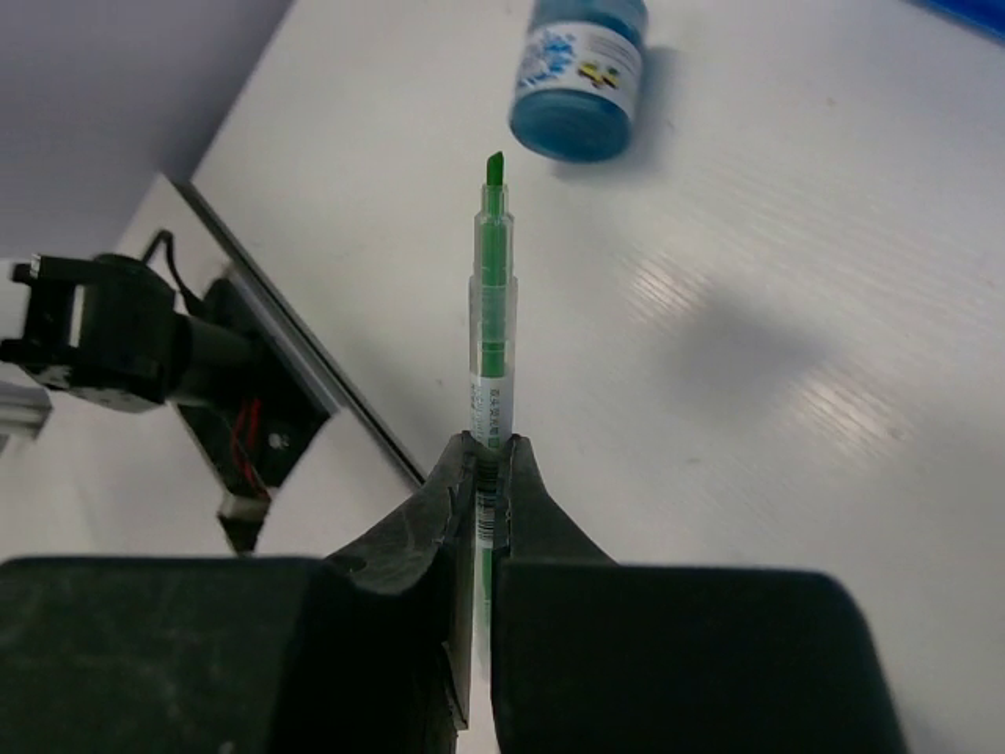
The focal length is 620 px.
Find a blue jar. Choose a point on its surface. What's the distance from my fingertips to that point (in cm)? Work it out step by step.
Where the fingertips would meet: pixel (491, 452), depth ≈ 14.9 cm
Blue jar: pixel (581, 63), depth ≈ 29.3 cm
Forward = object depth - fingertip depth = 29.3 - 14.9 = 14.4 cm
Right of the fingertips ≈ 3.7 cm
Down from the fingertips ≈ -16.7 cm
Straight-line distance = √(forward² + right² + down²) = √(14.4² + 3.7² + (-16.7)²) = 22.4 cm
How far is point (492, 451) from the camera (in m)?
0.132
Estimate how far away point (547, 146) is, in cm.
33.7
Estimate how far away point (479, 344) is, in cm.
13.1
